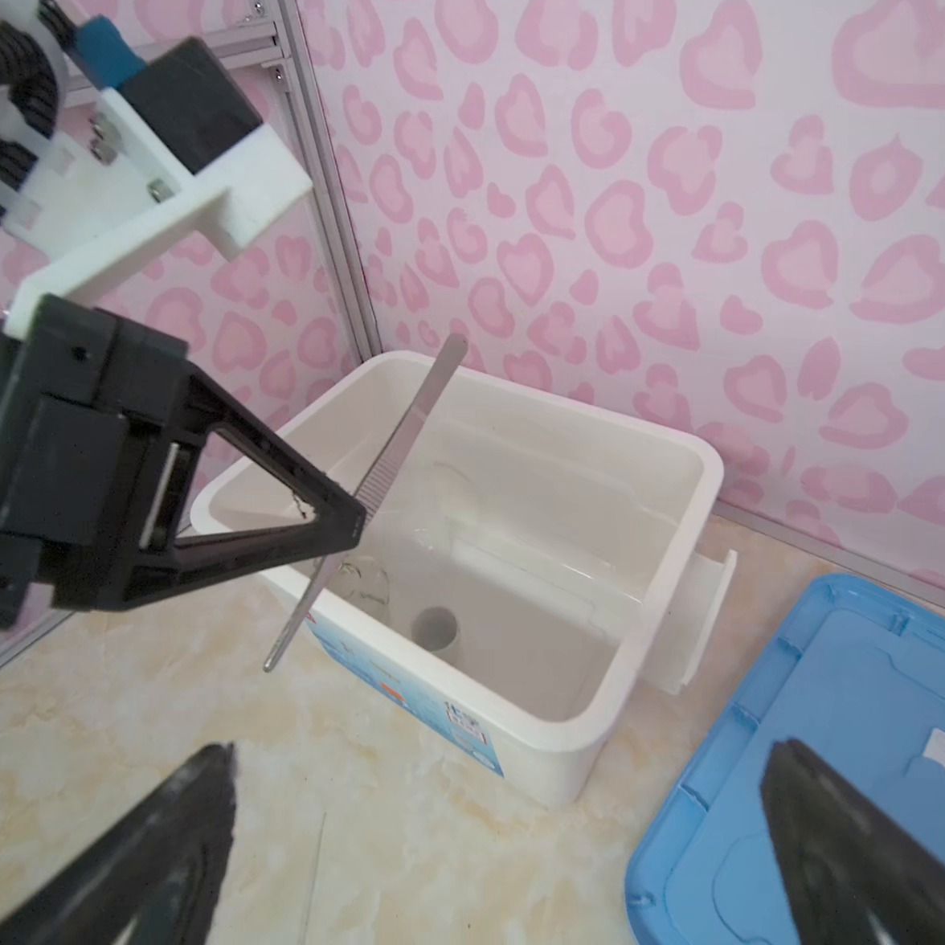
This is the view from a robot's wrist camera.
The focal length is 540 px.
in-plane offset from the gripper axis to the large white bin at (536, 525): Right: 4.3 centimeters, then down: 19.6 centimeters
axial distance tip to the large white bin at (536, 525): 38.0 centimeters
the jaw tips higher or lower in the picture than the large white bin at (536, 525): Lower
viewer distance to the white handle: 30.6 centimeters
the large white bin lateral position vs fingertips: Right: 4.3 centimeters
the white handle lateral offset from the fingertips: Right: 10.7 centimeters
